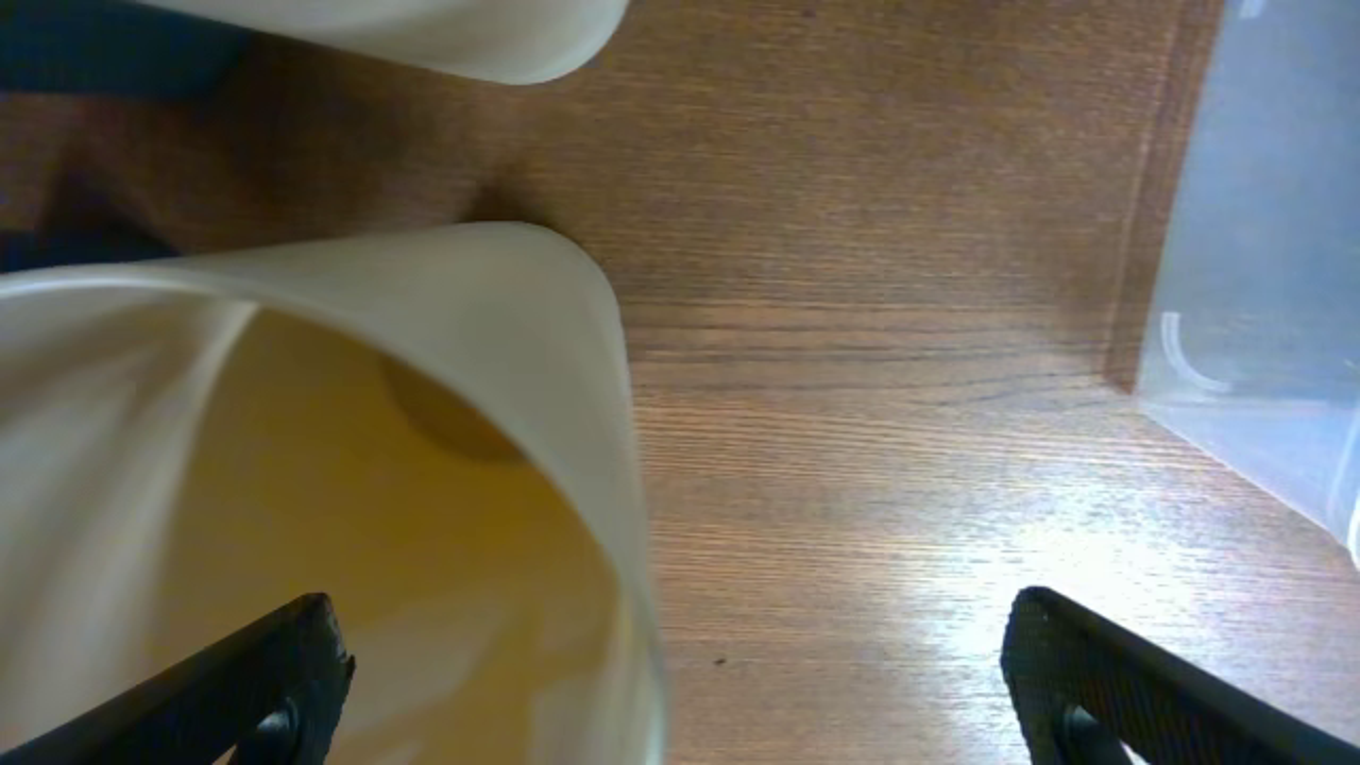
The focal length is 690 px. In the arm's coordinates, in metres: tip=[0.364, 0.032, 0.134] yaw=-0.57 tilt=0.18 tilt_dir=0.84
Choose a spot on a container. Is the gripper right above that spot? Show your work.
Container: at (1248, 375)
Going straight down, the gripper lands at: (668, 365)
Offset right in the picture ≈ 0.206 m
Offset up in the picture ≈ -0.002 m
Picture right, in the arm's axes = (cos(yaw), sin(yaw)) = (cos(-0.57), sin(-0.57)) = (0.842, -0.540)
Picture up, in the arm's axes = (-sin(yaw), cos(yaw)) = (0.540, 0.842)
Move = offset right × picture right + offset up × picture up = 0.206 × (0.842, -0.540) + (-0.002) × (0.540, 0.842) = (0.172, -0.113) m
Goal = tip + move = (0.364, 0.032) + (0.172, -0.113) = (0.536, -0.081) m
Distance to move = √(0.172² + (-0.113)²) = 0.206 m
Lined up (within 0.02 m)? 0.206 ≥ 0.02, so no
